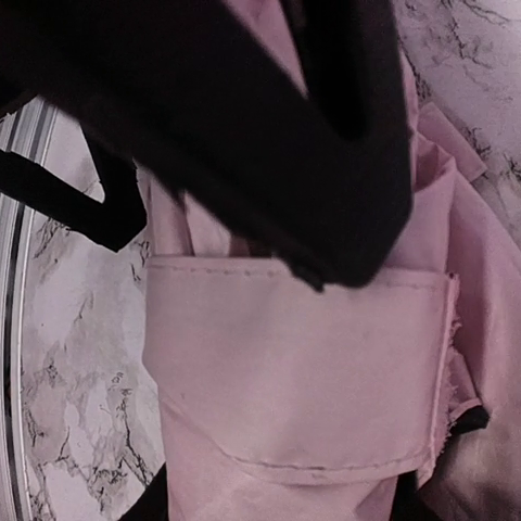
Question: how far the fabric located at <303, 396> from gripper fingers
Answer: Around 60 mm, I'd say.

